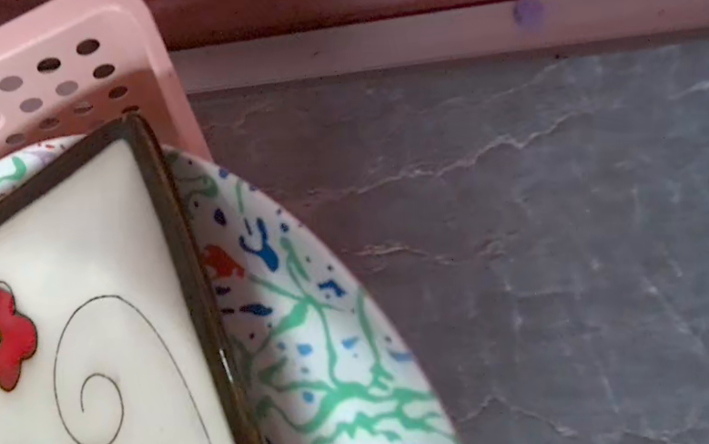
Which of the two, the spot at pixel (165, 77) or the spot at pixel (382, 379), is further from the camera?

the spot at pixel (165, 77)

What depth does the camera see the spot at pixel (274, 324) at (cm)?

approx. 15.5 centimetres

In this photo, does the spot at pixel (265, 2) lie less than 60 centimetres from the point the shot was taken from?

yes

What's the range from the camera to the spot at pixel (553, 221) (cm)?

approx. 26.0 centimetres

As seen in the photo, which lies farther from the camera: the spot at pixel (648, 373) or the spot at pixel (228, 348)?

the spot at pixel (648, 373)

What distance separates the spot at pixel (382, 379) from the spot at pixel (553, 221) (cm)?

approx. 13.6 centimetres

